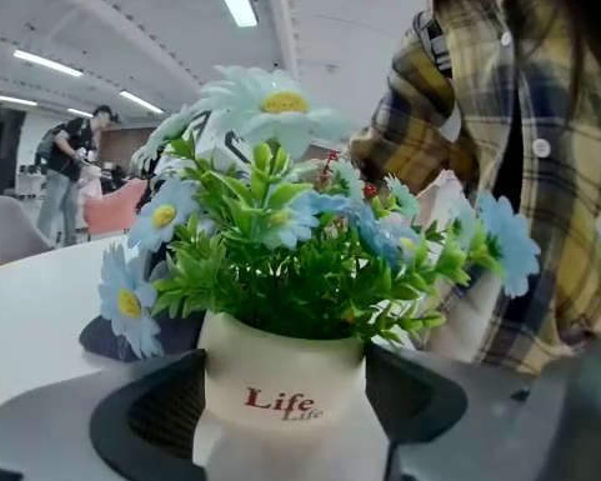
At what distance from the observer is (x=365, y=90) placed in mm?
2449

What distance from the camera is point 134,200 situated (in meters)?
1.78

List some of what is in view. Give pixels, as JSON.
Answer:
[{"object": "white flower pot", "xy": [281, 370]}]

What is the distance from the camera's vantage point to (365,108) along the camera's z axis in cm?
292.0

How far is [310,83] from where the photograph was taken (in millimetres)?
2587

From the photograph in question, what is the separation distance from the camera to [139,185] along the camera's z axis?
1.80 meters
